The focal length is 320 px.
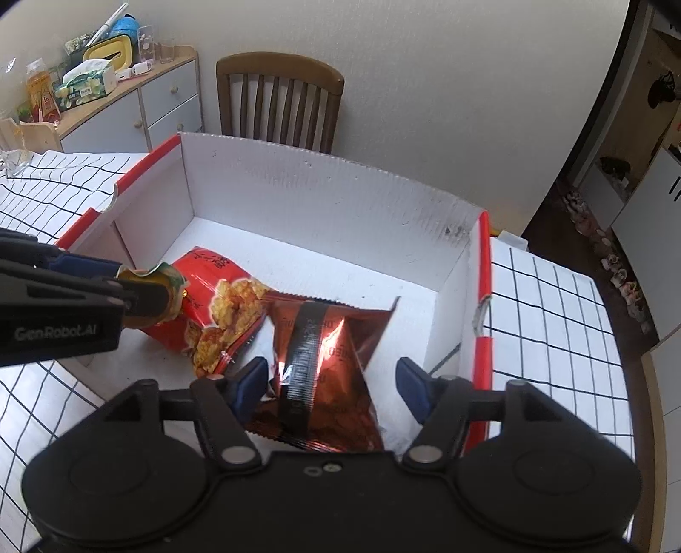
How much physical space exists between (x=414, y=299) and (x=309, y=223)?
0.121 m

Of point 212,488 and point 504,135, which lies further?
point 504,135

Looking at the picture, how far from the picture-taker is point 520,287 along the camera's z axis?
0.324 m

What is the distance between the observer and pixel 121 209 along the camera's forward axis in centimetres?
20.6

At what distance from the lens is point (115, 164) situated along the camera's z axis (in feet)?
1.238

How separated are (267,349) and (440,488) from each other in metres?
0.209

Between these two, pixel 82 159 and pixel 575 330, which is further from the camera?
pixel 82 159

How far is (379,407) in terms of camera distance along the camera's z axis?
0.228 metres

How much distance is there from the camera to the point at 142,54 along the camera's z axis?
2.124 ft

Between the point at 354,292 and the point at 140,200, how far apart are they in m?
0.209

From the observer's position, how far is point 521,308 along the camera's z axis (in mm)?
307

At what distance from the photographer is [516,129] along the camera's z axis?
789 millimetres

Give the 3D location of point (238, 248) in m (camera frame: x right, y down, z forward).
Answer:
(-0.095, -0.042, 0.306)

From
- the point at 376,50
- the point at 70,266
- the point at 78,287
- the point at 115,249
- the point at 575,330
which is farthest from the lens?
the point at 376,50

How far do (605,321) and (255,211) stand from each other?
462mm

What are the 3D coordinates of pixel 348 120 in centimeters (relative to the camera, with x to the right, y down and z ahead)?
(4.8, -54.5, 91.6)

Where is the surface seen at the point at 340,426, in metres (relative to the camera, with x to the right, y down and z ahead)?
(0.003, 0.054, 0.118)

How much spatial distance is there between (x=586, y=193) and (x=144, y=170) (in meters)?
2.947

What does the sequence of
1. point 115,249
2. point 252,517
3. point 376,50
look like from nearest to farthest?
point 252,517, point 115,249, point 376,50

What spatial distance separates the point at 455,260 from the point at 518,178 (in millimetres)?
924

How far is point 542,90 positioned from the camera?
2.145ft

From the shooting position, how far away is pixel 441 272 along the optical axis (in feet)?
0.916

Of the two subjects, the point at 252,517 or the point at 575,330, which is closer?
the point at 252,517
